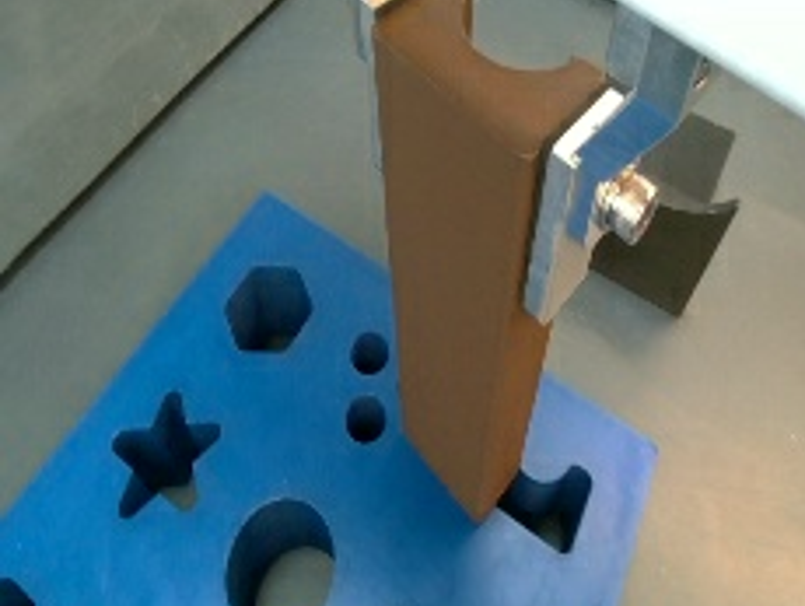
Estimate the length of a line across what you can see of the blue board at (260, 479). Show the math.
True size: about 25.6 cm
Edge pixels: (40, 479), (649, 479)
Size in pixels = 649 - 40 = 609 px
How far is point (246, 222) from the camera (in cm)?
29.0
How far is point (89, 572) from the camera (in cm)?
21.0
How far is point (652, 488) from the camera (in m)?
0.289
